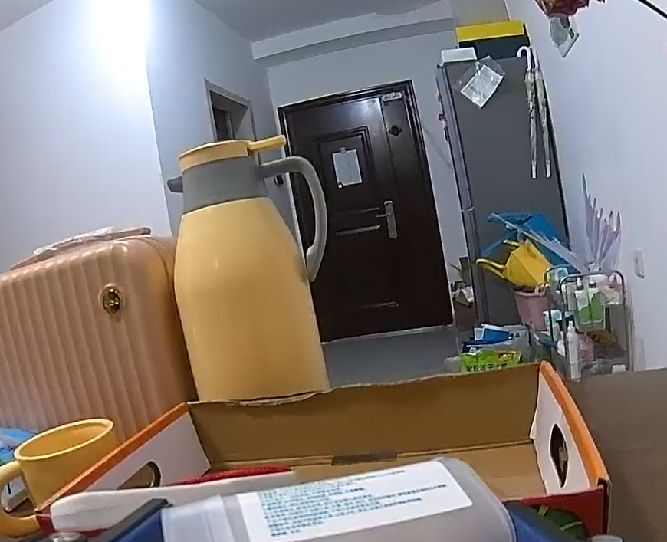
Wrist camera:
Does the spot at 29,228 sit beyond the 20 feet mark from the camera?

no

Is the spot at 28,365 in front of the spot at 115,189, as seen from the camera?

yes

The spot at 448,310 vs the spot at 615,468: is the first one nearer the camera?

no

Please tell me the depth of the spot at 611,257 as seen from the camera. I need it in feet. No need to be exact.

Roughly 7 feet from the viewpoint.

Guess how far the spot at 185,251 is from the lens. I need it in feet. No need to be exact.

2 feet from the camera.

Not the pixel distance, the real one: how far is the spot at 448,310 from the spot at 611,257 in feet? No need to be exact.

roughly 9 feet

